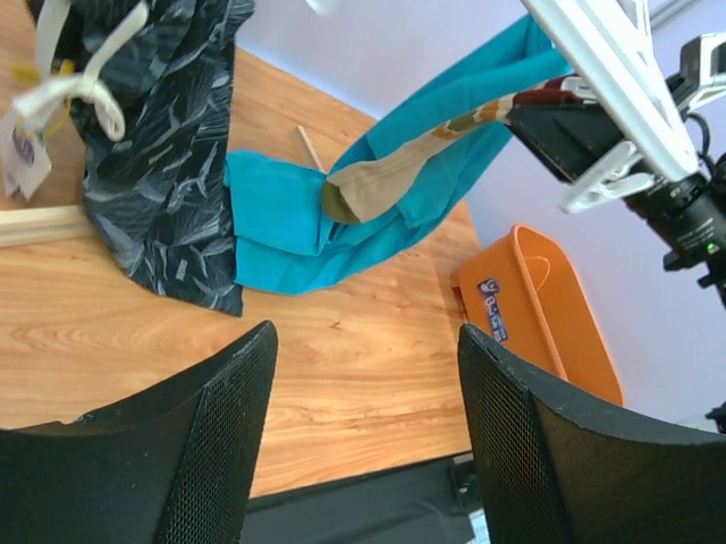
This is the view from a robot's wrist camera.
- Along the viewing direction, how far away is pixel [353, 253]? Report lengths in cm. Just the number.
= 57.1
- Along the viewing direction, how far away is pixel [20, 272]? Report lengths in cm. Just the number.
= 39.5
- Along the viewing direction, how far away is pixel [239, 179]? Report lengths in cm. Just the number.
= 52.8
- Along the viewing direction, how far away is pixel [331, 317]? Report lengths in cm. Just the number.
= 63.8
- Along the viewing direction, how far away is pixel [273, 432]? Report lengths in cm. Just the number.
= 50.2
